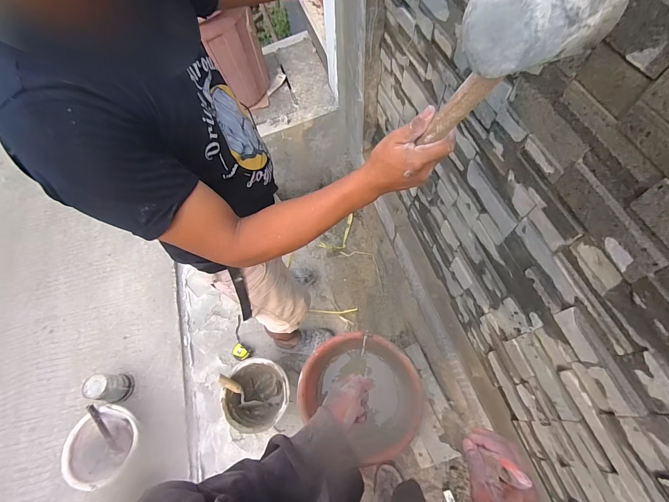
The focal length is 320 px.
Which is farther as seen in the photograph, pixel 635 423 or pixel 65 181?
pixel 635 423

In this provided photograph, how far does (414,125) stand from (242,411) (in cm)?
117.0

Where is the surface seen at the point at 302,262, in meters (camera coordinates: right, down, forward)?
(-0.152, 0.055, 1.501)

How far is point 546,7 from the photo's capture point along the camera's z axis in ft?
0.68

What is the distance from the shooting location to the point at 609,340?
0.55 metres

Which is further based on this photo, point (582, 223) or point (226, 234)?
point (582, 223)

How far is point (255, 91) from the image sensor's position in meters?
1.45

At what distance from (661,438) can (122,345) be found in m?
1.70

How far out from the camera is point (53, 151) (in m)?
0.34

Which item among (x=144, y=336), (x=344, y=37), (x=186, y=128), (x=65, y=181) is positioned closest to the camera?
(x=65, y=181)

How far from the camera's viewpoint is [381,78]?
115.5 centimetres

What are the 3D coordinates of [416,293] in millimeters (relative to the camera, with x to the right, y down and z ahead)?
(337, 173, 1294)

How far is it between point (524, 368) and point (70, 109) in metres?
1.02

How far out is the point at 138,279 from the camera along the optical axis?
1525 mm

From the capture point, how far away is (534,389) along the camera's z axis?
813 millimetres

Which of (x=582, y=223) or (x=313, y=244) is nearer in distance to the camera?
(x=582, y=223)

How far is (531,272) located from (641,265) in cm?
22.7

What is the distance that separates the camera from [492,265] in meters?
0.83

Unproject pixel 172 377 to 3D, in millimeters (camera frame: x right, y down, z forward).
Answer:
(-689, 537, 1345)

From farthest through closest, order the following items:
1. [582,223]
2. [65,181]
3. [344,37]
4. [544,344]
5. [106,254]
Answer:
[106,254]
[344,37]
[544,344]
[582,223]
[65,181]

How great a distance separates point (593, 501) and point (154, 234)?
1059mm

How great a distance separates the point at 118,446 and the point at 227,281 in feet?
3.29

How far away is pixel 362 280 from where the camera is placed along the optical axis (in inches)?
57.24
